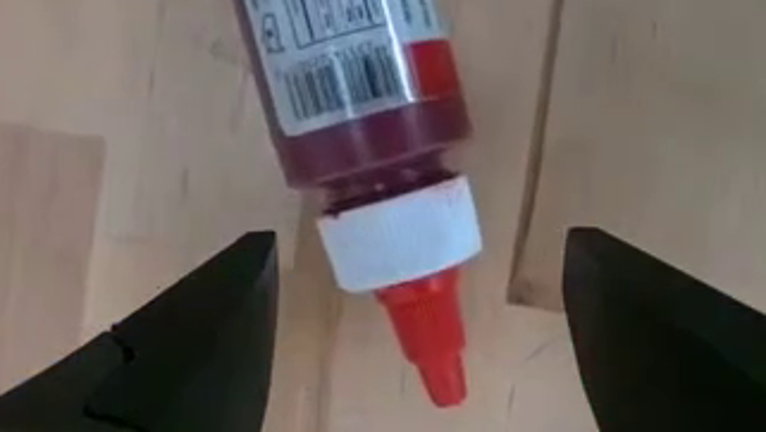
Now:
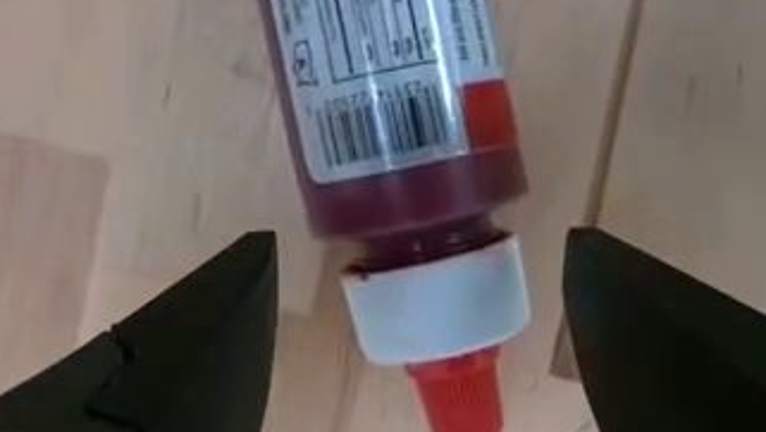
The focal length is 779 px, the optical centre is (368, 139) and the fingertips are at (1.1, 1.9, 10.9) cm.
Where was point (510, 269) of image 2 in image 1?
[461, 201]
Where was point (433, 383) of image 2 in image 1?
[400, 305]
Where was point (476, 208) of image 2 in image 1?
[427, 148]
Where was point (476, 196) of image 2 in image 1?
[426, 138]
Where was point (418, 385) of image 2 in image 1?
[388, 308]
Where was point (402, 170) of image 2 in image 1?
[361, 118]
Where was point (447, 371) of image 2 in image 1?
[412, 293]
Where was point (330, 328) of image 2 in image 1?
[310, 275]
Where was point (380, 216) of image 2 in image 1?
[345, 159]
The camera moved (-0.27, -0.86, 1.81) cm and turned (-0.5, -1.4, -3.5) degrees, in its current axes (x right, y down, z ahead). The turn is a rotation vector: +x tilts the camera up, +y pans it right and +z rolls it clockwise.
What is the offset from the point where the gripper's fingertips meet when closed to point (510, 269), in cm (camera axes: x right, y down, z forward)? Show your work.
Match in image 1: (461, 201)
Lens distortion: small
Corrected for the turn = (461, 201) rotated by (0.5, 1.4, 3.5) degrees = (477, 201)
Shift in y = 201 - 269 = -68 px
Pixels from centre = 201 - 139 = 62 px
Depth = (focal length * move down - pixels from centre * move ahead) / shift = (779 * (-0.86) - 62 * 1.81) / (-68) = (-669.94 - 112.22) / (-68) = -782.16 / (-68) = 11.5 cm
Right of the camera = (x - centre x) * depth / focal length = (510 - 368) * 11.5 / 779 = 2.1 cm
Down from the camera = (y - centre y) * depth / focal length = (269 - 139) * 11.5 / 779 = 1.9 cm
From the fingertips = (right, down, depth) - fingertips = (2.1, 1.9, 11.5) - (1.1, 1.9, 10.9) = (1.0, 0.0, 0.6) cm
Would the fingertips close on that exact spot? maybe
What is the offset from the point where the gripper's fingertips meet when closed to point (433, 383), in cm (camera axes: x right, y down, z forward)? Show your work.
Match in image 1: (400, 305)
Lens distortion: small
Corrected for the turn = (400, 305) rotated by (0.5, 1.4, 3.5) degrees = (409, 300)
Shift in y = 300 - 383 = -83 px
Pixels from centre = 300 - 139 = 161 px
Depth = (focal length * move down - pixels from centre * move ahead) / shift = (779 * (-0.86) - 161 * 1.81) / (-83) = (-669.94 - 291.41) / (-83) = -961.35 / (-83) = 11.6 cm
Right of the camera = (x - centre x) * depth / focal length = (433 - 368) * 11.6 / 779 = 1.0 cm
Down from the camera = (y - centre y) * depth / focal length = (383 - 139) * 11.6 / 779 = 3.6 cm
From the fingertips = (right, down, depth) - fingertips = (1.0, 3.6, 11.6) - (1.1, 1.9, 10.9) = (-0.1, 1.7, 0.7) cm
Would the fingertips close on that exact spot? no
